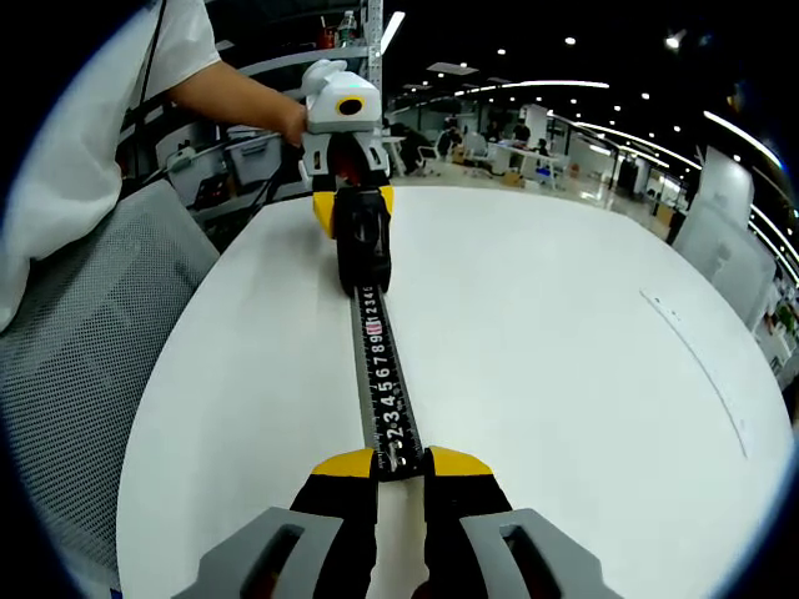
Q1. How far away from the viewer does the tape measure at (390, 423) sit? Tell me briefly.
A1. Estimated at 0.129 meters.

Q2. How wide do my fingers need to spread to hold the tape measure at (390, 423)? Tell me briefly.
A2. It's about 0.027 meters across.

